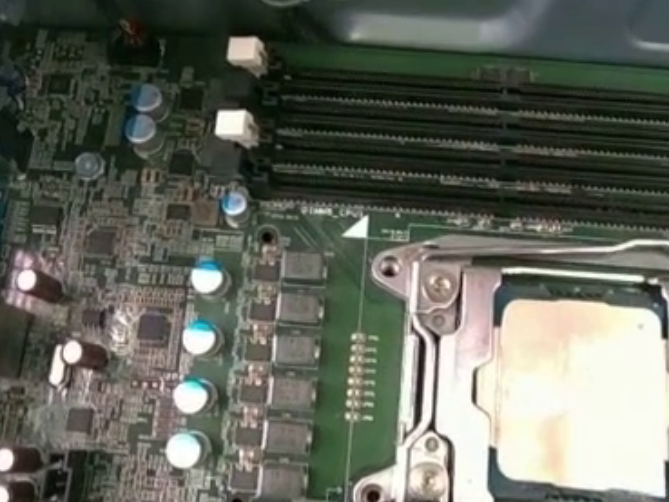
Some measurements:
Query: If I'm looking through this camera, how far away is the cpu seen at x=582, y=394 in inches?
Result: 6.6 inches
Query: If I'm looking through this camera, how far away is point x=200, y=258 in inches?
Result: 7.3 inches
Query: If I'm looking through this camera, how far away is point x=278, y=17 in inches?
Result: 7.6 inches
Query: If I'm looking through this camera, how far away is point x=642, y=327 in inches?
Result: 6.7 inches
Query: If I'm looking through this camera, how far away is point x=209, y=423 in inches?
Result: 6.9 inches
